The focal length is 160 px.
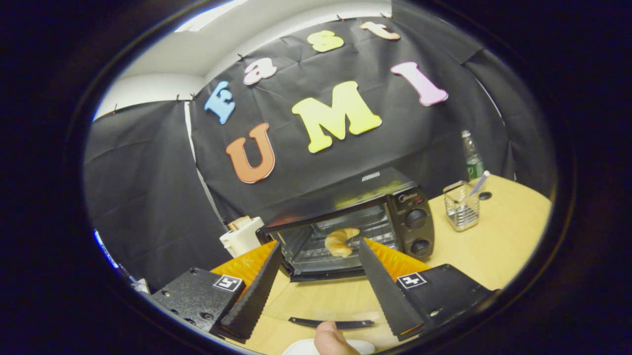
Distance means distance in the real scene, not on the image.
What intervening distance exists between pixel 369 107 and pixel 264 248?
73.4 centimetres

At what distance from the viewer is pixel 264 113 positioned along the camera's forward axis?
0.760 meters

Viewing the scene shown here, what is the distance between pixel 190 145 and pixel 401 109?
1.270 m

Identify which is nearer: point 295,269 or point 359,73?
point 295,269

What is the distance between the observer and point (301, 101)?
28.03 inches

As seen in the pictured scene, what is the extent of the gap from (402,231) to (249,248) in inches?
21.59

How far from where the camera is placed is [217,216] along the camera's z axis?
89.7 cm

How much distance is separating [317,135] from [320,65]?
0.492 metres

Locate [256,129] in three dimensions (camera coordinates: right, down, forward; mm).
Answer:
(-329, -321, 782)

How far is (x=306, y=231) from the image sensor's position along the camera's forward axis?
49.2cm

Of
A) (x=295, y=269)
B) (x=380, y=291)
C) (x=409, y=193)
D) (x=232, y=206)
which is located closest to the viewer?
(x=380, y=291)

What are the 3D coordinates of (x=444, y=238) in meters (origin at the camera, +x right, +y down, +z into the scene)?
(0.325, 0.167, 0.281)

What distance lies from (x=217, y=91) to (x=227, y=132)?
439 mm

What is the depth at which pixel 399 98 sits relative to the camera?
1.864 feet

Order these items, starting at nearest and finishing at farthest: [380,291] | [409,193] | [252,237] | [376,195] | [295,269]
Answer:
1. [380,291]
2. [409,193]
3. [376,195]
4. [295,269]
5. [252,237]

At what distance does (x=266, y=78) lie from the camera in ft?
2.414

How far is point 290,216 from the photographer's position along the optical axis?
1.143 feet

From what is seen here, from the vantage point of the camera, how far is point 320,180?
725 millimetres

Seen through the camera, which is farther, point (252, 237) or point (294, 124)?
point (294, 124)

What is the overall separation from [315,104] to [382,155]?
1.387ft

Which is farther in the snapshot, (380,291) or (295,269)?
(295,269)

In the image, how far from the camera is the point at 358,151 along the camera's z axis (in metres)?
0.665

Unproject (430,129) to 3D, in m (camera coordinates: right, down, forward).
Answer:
(0.510, -0.261, 0.540)
